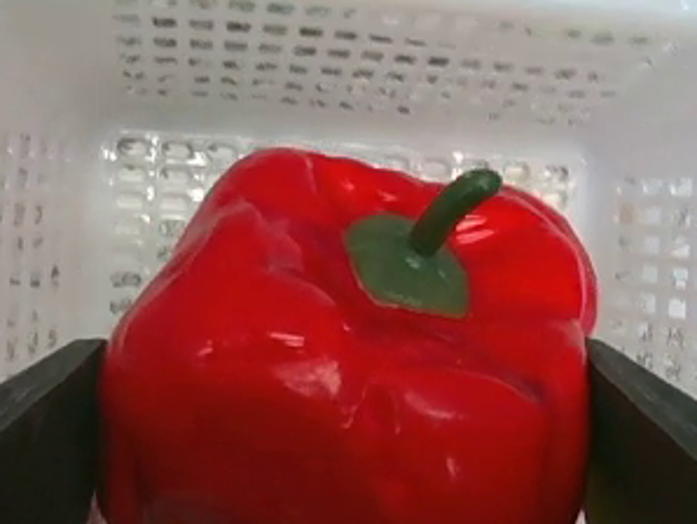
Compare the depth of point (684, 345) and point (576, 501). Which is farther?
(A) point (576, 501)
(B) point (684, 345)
B
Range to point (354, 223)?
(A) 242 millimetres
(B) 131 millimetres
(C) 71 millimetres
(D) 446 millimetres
B
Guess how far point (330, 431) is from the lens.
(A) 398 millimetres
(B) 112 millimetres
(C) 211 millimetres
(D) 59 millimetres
B
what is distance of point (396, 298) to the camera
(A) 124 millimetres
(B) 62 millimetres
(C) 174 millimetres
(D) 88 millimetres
A
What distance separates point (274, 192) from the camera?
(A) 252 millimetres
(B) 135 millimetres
B
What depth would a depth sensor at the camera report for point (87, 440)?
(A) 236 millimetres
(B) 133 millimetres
B
